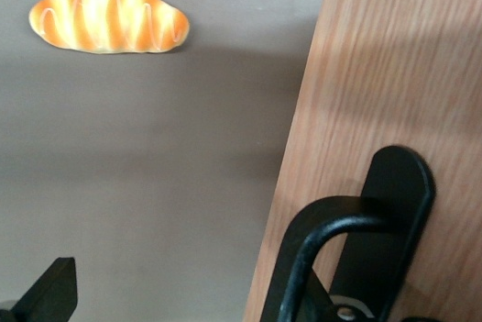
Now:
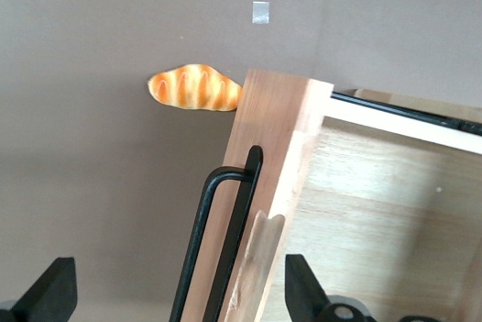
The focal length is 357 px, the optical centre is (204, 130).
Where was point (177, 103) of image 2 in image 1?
[78, 44]
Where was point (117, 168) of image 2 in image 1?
[13, 148]
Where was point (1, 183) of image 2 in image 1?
out of view
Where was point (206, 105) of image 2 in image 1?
[126, 45]
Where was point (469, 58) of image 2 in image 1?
out of view
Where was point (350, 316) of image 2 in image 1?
on the gripper
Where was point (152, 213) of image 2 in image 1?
[76, 206]
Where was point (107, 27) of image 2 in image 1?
out of view
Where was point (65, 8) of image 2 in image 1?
out of view
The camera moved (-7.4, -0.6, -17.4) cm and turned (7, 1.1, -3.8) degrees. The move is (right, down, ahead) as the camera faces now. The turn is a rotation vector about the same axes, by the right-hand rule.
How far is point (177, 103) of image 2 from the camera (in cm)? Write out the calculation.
In image 1: (78, 44)
Lens distortion: small
With the camera's turn undone = (78, 44) rotated by (-7, -1.1, 3.8) degrees = (78, 80)
Disparity in x = 78 − 177 = -99 px
Pixels from centre = 78 − 204 = -126 px
Depth = (focal length × move right − pixels from centre × move ahead) / disparity = (357 × (-7.4) − (-126) × (-17.4)) / (-99) = (-2641.8 − 2192.4) / (-99) = -4834.2 / (-99) = 48.8 cm
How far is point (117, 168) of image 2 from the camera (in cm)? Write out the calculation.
In image 1: (13, 148)
Lens distortion: small
With the camera's turn undone = (13, 148) rotated by (-7, -1.1, 3.8) degrees = (0, 179)
Disparity in x = 0 − 117 = -117 px
Pixels from centre = 0 − 204 = -204 px
Depth = (focal length × move right − pixels from centre × move ahead) / disparity = (357 × (-7.4) − (-204) × (-17.4)) / (-117) = (-2641.8 − 3549.6) / (-117) = -6191.4 / (-117) = 52.9 cm
